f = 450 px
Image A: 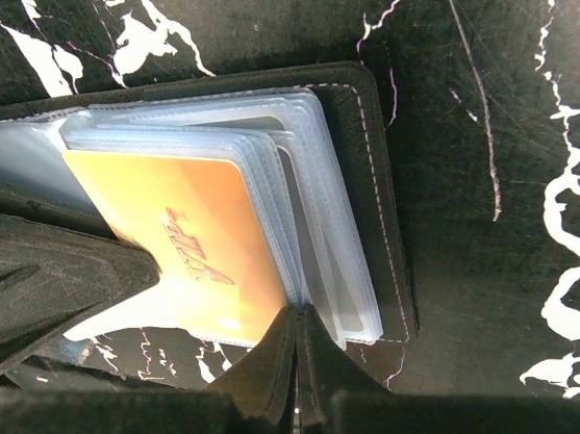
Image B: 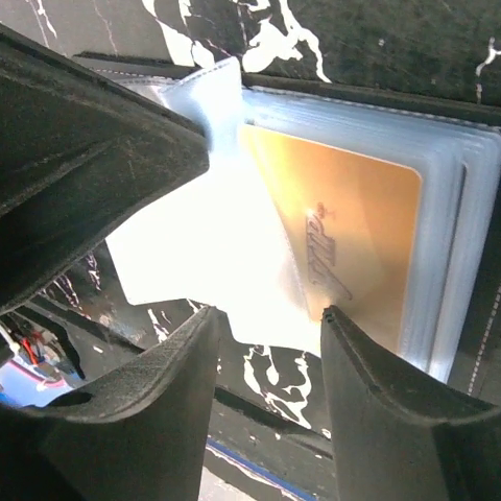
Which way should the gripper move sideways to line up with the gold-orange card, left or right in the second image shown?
Right
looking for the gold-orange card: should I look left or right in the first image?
Left
